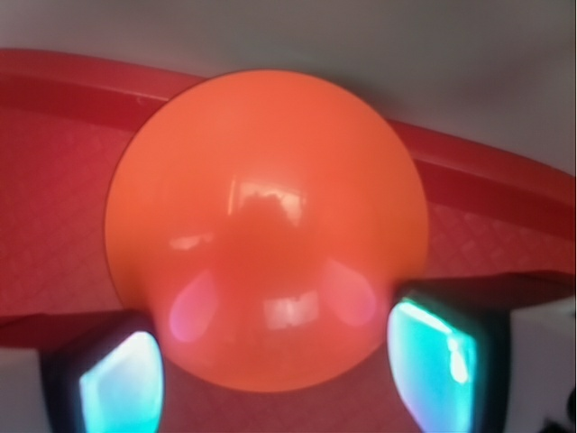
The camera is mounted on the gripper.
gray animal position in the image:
No gray animal in this image.
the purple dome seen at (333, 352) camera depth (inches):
Not in this picture.
closer one (the spot at (510, 67), the spot at (31, 242)):
spot at (510, 67)
the glossy orange dome seen at (265, 225) / the spot at (170, 158) distance (inches):
0.9
